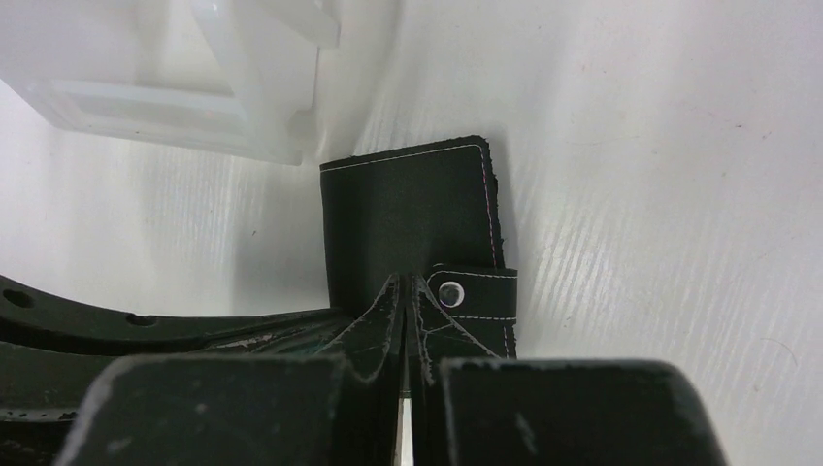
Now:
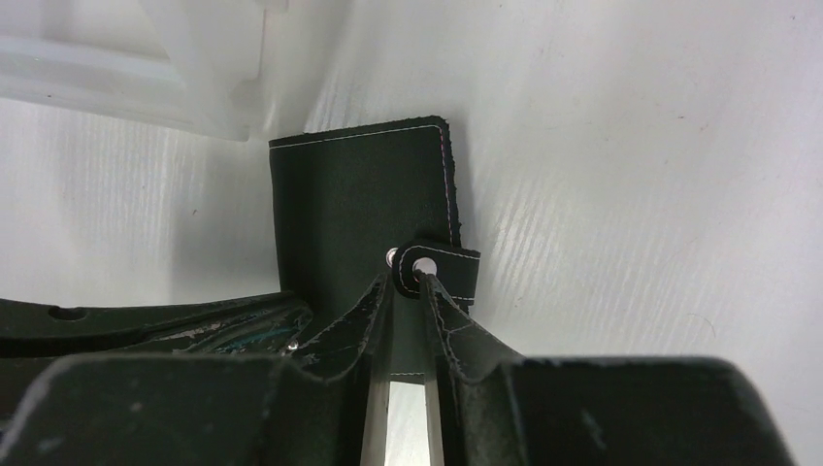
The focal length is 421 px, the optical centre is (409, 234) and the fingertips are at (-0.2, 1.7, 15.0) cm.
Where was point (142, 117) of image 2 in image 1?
[209, 147]
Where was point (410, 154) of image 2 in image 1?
[451, 173]
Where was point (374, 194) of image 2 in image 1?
[417, 213]
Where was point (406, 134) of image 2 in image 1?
[447, 154]
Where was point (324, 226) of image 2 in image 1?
[371, 244]
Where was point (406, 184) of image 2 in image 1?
[448, 202]
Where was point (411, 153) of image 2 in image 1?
[453, 172]
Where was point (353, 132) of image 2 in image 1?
[397, 154]
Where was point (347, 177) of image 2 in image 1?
[393, 196]
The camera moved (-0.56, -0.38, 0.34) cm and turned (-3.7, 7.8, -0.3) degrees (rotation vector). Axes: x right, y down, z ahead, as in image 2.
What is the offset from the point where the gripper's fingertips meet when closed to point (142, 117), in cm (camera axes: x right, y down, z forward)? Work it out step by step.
Same point in image 1: (209, 147)
Lens distortion: small, but the shift is too small to rely on once the turn is undone
Estimated depth ≈ 15.3 cm
Right of the camera = (x − centre x) × depth ÷ focal length = (142 − 409) × 15.3 ÷ 421 = -9.7 cm
Down from the camera = (y − centre y) × depth ÷ focal length = (117 − 234) × 15.3 ÷ 421 = -4.3 cm
From the fingertips = (right, down, depth) − fingertips = (-9.7, -4.3, 15.3) − (-0.2, 1.7, 15.0) = (-9.5, -6.0, 0.3) cm
Would closing now pinch that exact spot? no
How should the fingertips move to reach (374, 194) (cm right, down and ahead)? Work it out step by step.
Same point in image 1: (417, 213)
Lens distortion: small
Corrected for the turn = (417, 213) rotated by (3.7, -7.8, 0.3) degrees = (360, 185)
Shift in x = 360 − 374 = -14 px
Pixels from centre = 360 − 409 = -49 px
Depth = (focal length × move right − pixels from centre × move ahead) ÷ shift = (421 × (-0.56) − (-49) × 0.34) ÷ (-14) = (-235.76 − (-16.66)) ÷ (-14) = -219.1 ÷ (-14) = 15.7 cm
Right of the camera = (x − centre x) × depth ÷ focal length = (374 − 409) × 15.7 ÷ 421 = -1.3 cm
Down from the camera = (y − centre y) × depth ÷ focal length = (194 − 234) × 15.7 ÷ 421 = -1.5 cm
From the fingertips = (right, down, depth) − fingertips = (-1.3, -1.5, 15.7) − (-0.2, 1.7, 15.0) = (-1.1, -3.2, 0.7) cm
Would closing now pinch that exact spot? no
